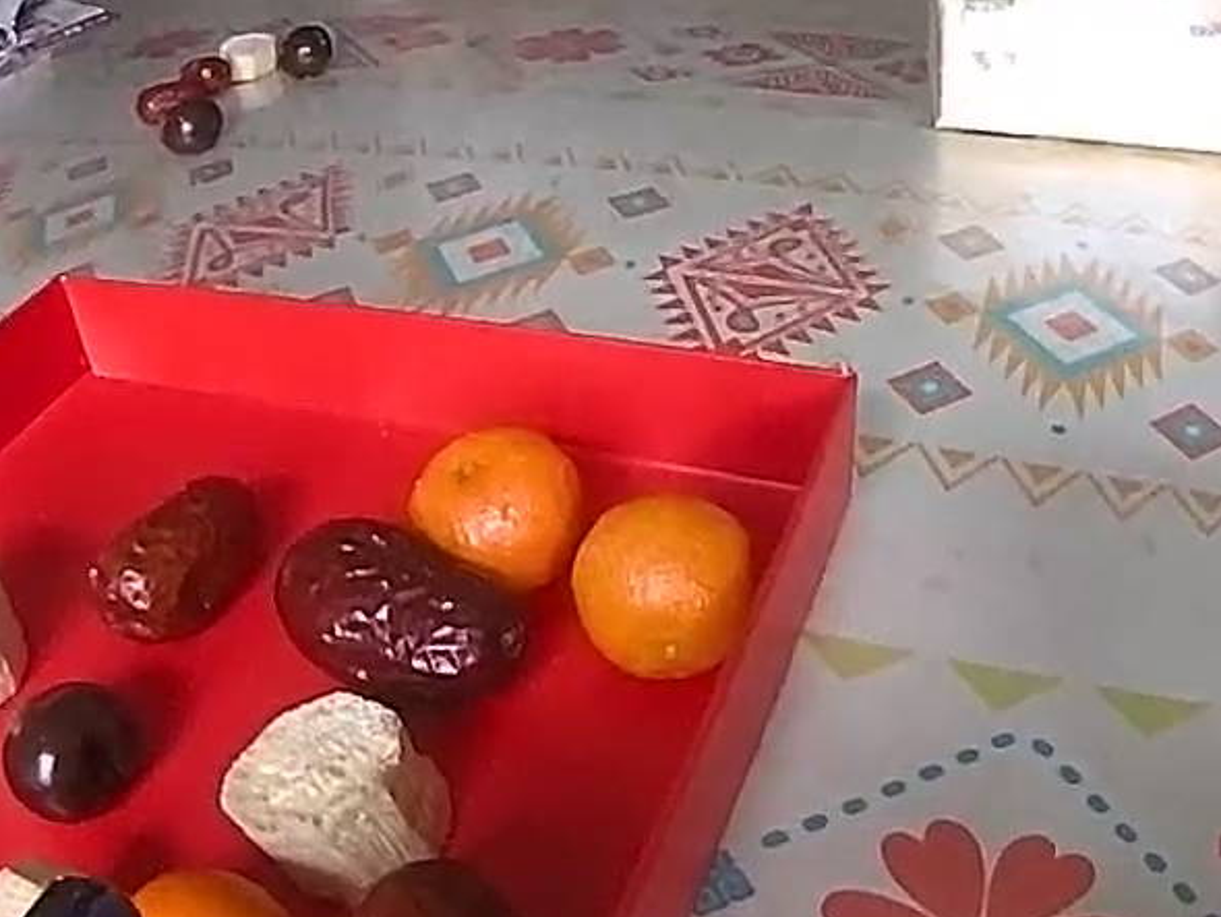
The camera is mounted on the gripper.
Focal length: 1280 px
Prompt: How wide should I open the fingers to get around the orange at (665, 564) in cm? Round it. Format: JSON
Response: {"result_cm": 3}

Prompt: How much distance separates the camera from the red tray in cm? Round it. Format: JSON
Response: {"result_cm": 23}

